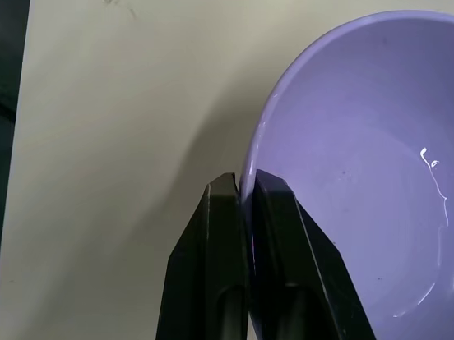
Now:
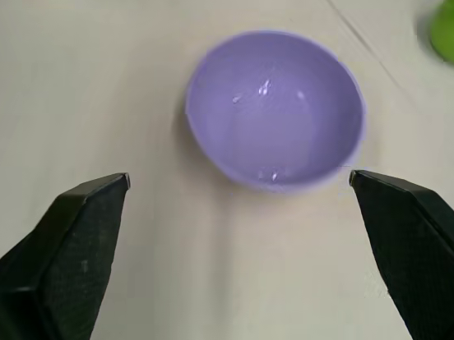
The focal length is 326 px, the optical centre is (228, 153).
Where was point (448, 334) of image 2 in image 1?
on the gripper
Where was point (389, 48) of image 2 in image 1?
out of view
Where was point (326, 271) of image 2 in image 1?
out of view
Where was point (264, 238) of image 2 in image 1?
out of view
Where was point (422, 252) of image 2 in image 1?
on the gripper
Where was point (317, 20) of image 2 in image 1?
out of view
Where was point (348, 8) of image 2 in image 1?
out of view
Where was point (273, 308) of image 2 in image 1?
out of view
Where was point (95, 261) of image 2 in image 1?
on the gripper
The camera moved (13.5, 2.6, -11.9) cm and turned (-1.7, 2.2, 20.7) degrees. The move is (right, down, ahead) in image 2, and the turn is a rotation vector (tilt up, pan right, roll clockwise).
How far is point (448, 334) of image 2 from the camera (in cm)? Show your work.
In image 1: it moves with the camera, so can't triangulate
Depth by eye ~ 6.2 cm
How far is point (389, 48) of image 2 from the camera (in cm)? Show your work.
In image 1: out of view, so can't triangulate
Depth by eye ~ 32.9 cm
